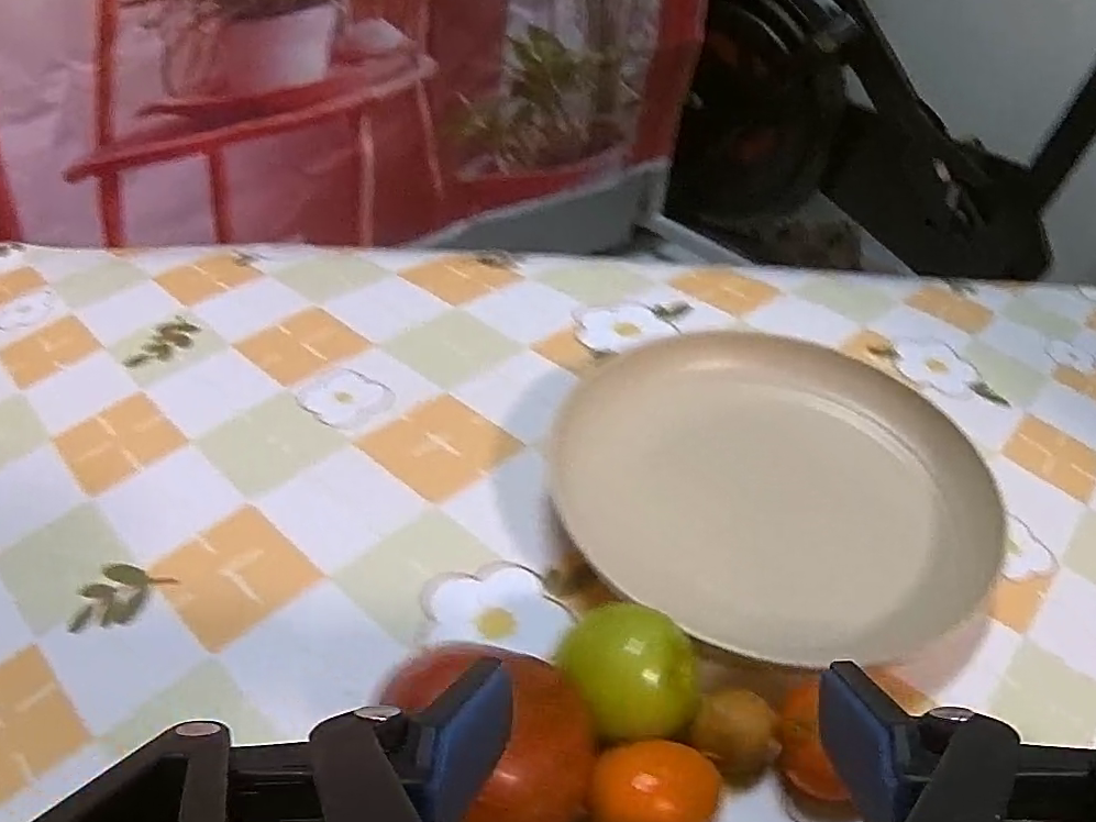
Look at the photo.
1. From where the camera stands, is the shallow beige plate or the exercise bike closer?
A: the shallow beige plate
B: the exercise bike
A: the shallow beige plate
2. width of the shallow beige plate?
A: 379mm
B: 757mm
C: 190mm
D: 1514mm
C: 190mm
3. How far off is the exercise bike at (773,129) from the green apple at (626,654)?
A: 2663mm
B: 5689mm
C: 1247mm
C: 1247mm
